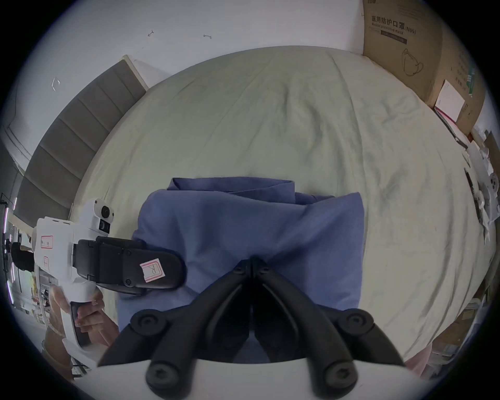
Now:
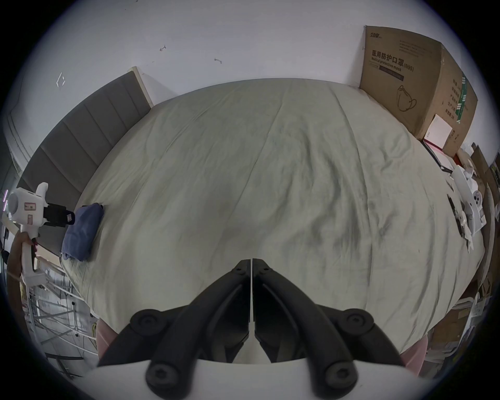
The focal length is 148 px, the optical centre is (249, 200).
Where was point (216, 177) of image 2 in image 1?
[183, 137]
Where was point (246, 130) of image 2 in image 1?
[223, 91]
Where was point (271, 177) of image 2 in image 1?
[236, 128]
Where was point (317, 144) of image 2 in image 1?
[298, 94]
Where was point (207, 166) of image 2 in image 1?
[178, 129]
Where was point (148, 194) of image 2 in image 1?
[126, 166]
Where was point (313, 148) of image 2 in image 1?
[293, 98]
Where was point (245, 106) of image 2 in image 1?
[229, 71]
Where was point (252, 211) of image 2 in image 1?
[208, 166]
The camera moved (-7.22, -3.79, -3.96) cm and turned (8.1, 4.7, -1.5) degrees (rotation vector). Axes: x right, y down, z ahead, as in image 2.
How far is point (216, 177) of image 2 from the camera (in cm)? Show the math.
Same point in image 1: (183, 137)
Lens distortion: too large to triangulate
Estimated depth ≈ 27.4 cm
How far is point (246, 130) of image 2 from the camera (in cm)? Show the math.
Same point in image 1: (223, 91)
Lens distortion: too large to triangulate
Estimated depth ≈ 35.1 cm
